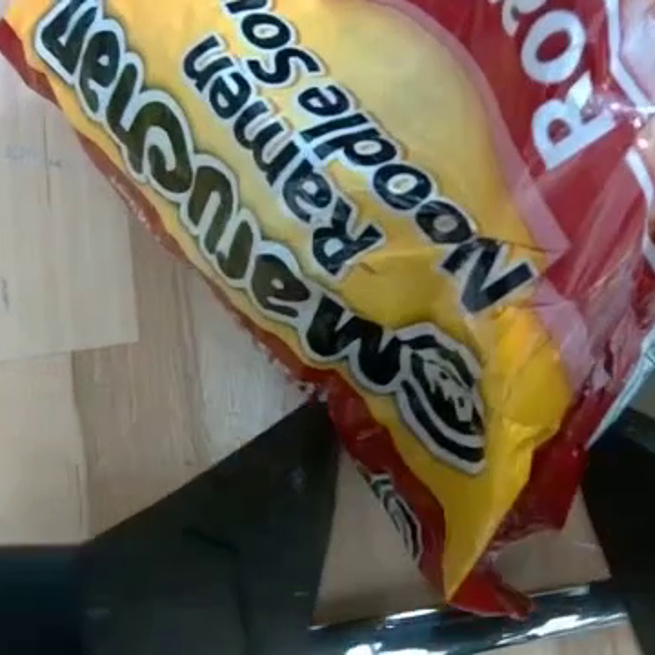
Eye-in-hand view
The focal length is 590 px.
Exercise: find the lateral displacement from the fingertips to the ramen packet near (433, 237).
0.008 m left
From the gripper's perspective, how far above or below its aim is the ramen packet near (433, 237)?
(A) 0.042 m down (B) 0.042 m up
B
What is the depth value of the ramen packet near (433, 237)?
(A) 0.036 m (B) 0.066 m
B
